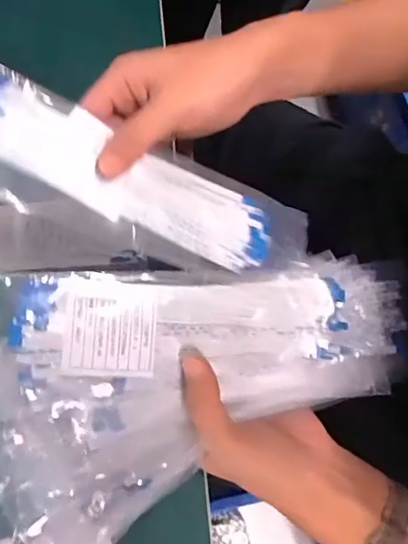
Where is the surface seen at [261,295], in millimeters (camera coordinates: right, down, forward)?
(34, 12, 328)

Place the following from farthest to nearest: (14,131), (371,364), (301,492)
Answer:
(371,364), (301,492), (14,131)

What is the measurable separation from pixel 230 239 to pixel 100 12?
369 millimetres

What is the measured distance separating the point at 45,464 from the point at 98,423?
0.04 meters

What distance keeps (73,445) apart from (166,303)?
9.7 centimetres

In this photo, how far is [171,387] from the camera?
0.30m

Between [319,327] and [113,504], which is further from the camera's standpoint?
[319,327]

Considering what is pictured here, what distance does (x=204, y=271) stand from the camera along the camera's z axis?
0.32 metres

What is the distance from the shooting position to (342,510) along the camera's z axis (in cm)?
32.6

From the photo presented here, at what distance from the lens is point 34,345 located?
273 millimetres

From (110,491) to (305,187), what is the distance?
337mm

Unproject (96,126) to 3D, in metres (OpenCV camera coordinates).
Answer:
(-0.069, -0.093, 0.284)

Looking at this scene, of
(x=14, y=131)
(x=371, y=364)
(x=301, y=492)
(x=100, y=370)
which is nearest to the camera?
(x=14, y=131)

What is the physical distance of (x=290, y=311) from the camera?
1.095 ft

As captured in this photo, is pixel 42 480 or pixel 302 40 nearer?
pixel 42 480

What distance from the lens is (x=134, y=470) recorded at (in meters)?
0.29

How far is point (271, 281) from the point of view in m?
0.33

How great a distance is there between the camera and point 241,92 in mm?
302

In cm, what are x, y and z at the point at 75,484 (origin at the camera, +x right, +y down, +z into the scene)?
(-7.4, 11.6, 27.6)

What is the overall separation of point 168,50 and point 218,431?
23.1cm

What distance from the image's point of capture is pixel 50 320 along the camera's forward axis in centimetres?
27.7

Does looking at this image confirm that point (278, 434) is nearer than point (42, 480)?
No

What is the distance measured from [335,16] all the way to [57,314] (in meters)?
0.27
